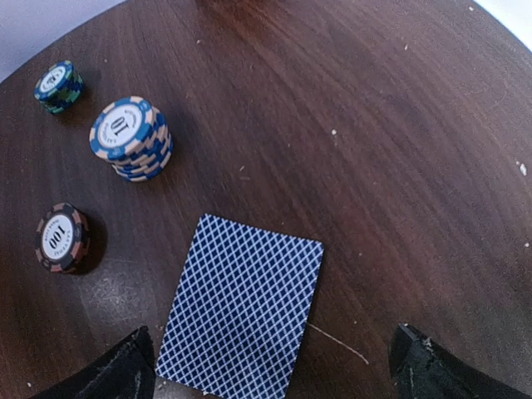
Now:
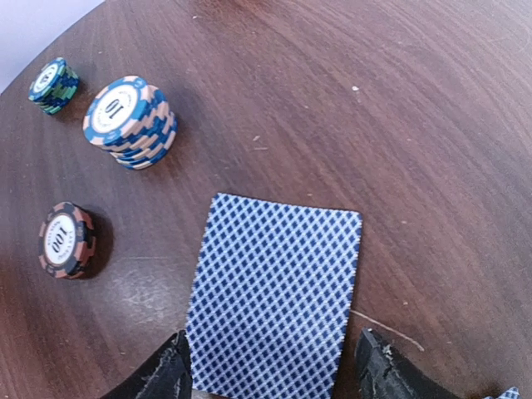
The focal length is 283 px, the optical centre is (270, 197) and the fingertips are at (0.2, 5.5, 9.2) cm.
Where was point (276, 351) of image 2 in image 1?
[242, 352]
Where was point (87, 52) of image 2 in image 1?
[93, 59]
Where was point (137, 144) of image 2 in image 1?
[137, 161]
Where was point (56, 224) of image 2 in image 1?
[54, 222]
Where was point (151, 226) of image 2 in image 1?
[143, 235]
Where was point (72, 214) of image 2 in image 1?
[71, 215]
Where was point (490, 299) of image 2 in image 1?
[431, 326]
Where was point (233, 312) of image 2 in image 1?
[208, 316]
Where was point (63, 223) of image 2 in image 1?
[62, 222]
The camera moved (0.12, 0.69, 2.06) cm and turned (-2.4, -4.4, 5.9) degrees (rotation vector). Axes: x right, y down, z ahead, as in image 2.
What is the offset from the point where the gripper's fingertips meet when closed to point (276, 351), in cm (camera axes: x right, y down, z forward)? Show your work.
Match in image 1: (242, 352)
Lens distortion: too large to triangulate
Estimated depth ≈ 9.8 cm
Right of the camera ≈ 0.2 cm
Down from the camera ≈ 6.0 cm
From the fingertips = (right, down, depth) − fingertips = (0.2, 6.0, 9.8) − (0.2, 5.5, 9.2) = (0.0, 0.5, 0.6) cm
Between the fingers? yes
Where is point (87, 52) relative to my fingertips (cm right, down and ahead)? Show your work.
Match in image 1: (93, 59)
Lens distortion: too large to triangulate
Estimated depth ≈ 18.7 cm
Right of the camera ≈ -15.8 cm
Down from the camera ≈ -12.5 cm
From the fingertips = (right, down, depth) − fingertips = (-15.8, -12.5, 18.7) − (0.2, 5.5, 9.2) = (-16.0, -18.0, 9.5) cm
Between the fingers? no
